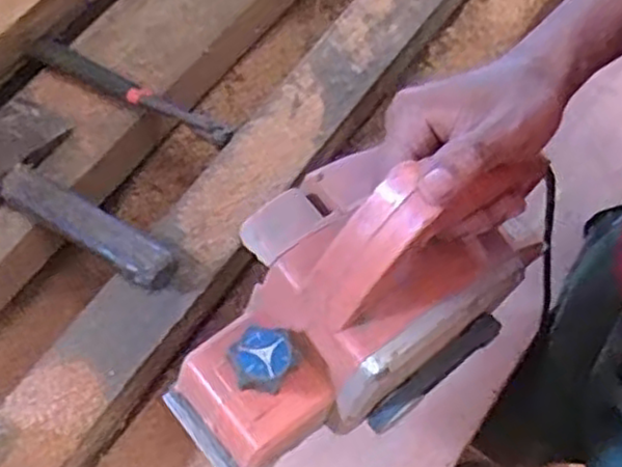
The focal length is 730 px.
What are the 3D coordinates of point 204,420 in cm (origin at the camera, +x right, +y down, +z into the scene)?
(-6.4, 11.2, 42.2)

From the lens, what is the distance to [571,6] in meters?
0.415

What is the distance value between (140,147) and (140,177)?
83 mm

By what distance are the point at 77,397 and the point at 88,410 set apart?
0.046 ft

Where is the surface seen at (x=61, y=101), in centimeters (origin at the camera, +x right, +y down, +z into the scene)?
(-25.2, -13.0, 74.0)

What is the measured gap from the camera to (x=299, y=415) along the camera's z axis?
40.2 centimetres

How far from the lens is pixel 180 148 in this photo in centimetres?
86.0

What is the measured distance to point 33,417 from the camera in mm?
569

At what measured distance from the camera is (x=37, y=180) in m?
0.675

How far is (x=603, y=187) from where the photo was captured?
0.783m

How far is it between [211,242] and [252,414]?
11.45 inches

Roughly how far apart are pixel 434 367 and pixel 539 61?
0.175m

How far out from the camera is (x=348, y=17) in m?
0.805

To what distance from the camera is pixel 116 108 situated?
2.476ft

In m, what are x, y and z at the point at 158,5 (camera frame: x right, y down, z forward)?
(-0.167, -0.241, 0.813)

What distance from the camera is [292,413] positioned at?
401mm

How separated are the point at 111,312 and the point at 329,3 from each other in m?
0.706
